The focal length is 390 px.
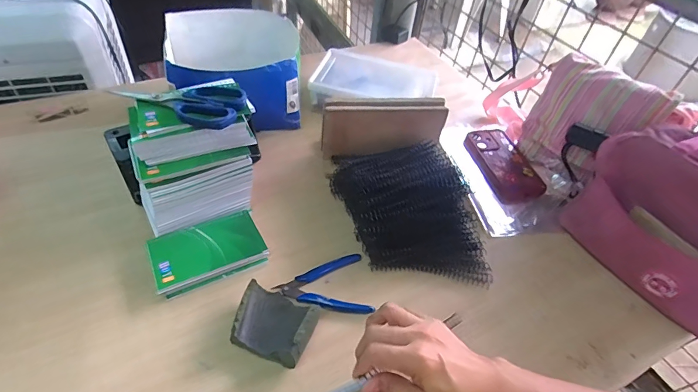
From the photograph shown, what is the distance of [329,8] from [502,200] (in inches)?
50.30

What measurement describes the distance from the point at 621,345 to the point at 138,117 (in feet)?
2.264

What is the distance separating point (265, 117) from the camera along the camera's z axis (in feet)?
2.288

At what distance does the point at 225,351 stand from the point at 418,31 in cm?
104.8

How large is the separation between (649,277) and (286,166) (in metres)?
0.567

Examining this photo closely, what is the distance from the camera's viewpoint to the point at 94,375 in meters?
0.430

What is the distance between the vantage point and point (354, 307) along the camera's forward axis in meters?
0.497

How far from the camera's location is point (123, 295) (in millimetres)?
488

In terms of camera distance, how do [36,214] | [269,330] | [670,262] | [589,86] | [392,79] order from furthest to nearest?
[392,79]
[589,86]
[36,214]
[670,262]
[269,330]

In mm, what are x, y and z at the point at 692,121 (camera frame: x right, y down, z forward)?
(518, -112, 606)

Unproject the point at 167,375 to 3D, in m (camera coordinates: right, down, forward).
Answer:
(-0.204, 0.201, 0.432)

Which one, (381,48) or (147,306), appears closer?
(147,306)

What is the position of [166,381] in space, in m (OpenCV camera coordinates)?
(-0.203, 0.206, 0.428)

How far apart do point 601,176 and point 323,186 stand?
16.95 inches

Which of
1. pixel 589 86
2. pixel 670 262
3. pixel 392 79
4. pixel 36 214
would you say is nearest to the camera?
pixel 670 262

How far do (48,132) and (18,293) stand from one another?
33.9 cm

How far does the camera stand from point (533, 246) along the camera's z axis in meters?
0.618

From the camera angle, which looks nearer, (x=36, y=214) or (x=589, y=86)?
(x=36, y=214)

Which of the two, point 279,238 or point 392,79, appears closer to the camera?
point 279,238

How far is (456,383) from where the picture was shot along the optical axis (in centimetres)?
33.9

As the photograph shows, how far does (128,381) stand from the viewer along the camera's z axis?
427 millimetres

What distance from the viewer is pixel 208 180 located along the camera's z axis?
21.02 inches

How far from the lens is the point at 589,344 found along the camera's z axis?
51.4 cm
